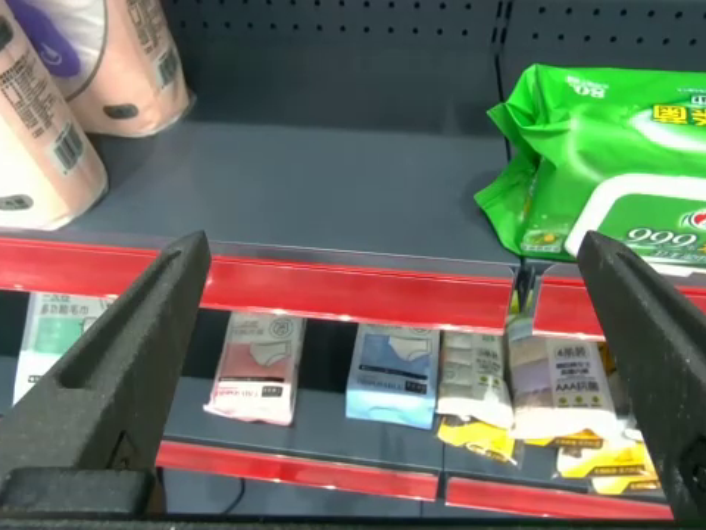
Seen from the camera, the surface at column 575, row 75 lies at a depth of 25 cm.
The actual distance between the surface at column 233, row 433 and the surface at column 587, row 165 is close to 57 cm.
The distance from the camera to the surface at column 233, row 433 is 65 cm.
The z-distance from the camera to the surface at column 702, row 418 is 8 cm.
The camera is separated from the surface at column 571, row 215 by 26 cm.
